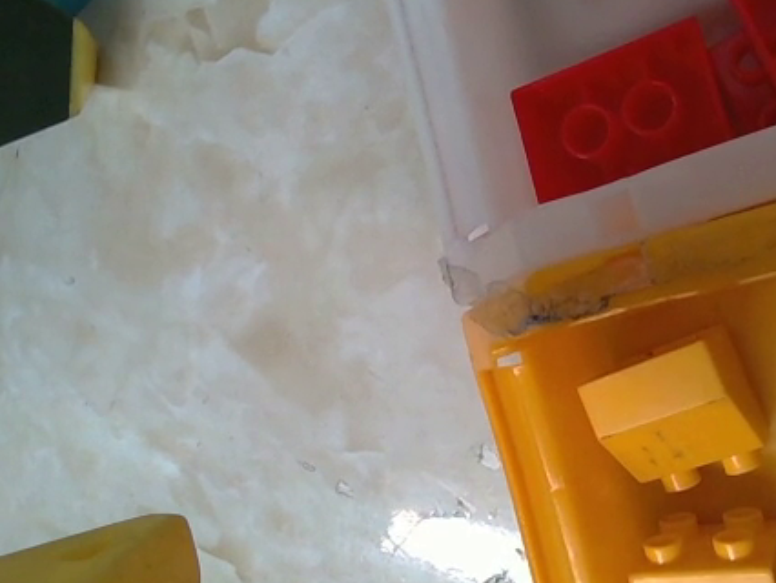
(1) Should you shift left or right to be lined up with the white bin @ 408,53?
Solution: The answer is left.
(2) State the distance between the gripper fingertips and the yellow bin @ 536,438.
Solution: The gap is 66mm.
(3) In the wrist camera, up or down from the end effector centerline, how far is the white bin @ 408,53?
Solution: Nudge it 45mm up.
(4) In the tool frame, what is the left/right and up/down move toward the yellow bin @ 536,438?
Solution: It's 9mm right and 28mm down in the gripper's frame.
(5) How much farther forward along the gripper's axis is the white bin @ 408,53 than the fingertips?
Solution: 119mm ahead.
